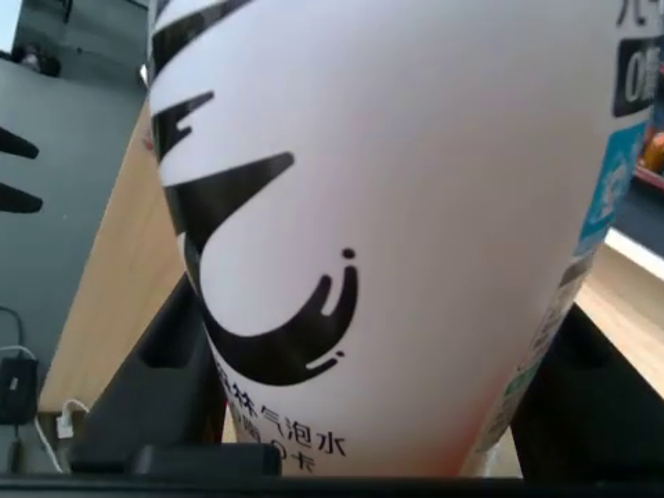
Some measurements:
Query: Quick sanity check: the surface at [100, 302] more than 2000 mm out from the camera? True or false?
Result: false
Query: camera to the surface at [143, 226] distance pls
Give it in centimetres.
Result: 104.0 cm
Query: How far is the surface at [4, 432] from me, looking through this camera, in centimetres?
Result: 114.6 cm
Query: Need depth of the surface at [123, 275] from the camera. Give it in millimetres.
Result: 1101 mm
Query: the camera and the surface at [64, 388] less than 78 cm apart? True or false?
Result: false
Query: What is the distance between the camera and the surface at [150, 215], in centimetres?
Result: 102.9 cm
